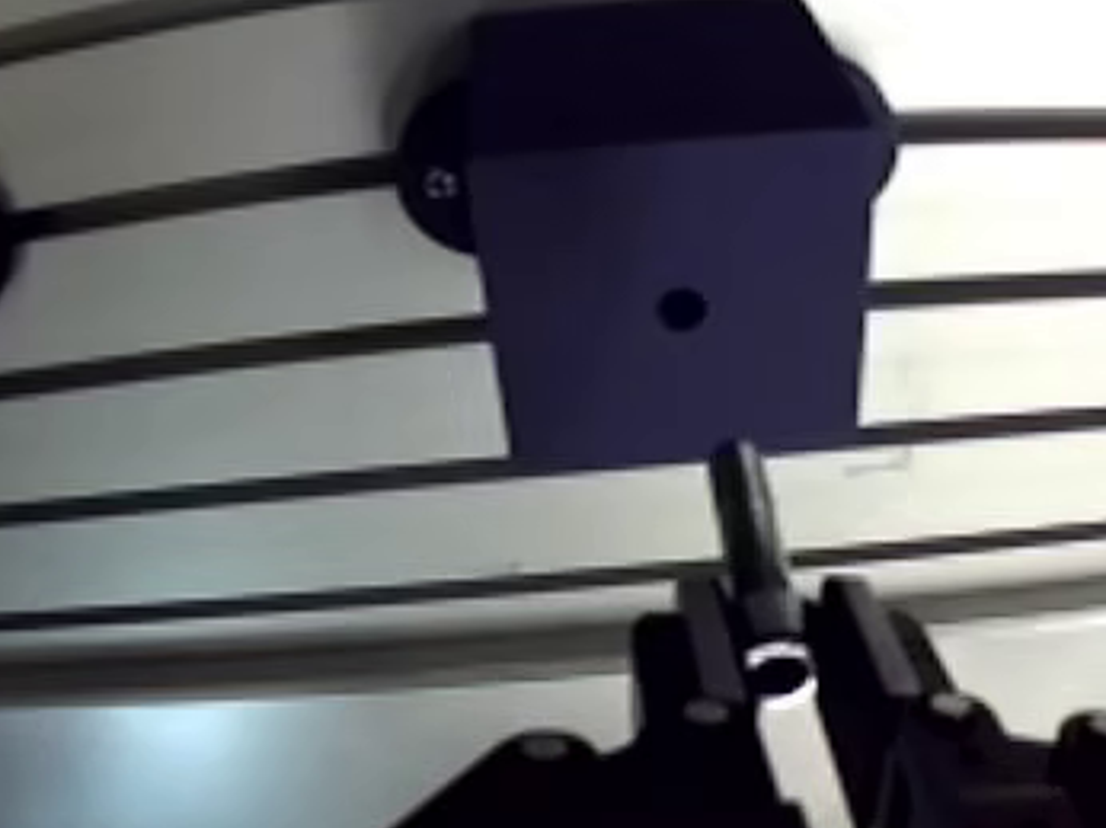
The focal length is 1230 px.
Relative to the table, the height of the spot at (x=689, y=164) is 2.8 inches.
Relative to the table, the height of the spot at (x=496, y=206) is 2.8 inches.
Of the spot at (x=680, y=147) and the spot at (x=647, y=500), the spot at (x=647, y=500) is lower.
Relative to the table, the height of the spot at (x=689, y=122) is 2.5 inches.
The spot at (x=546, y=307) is 2.8 inches above the table.
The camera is 10.4 inches above the table.
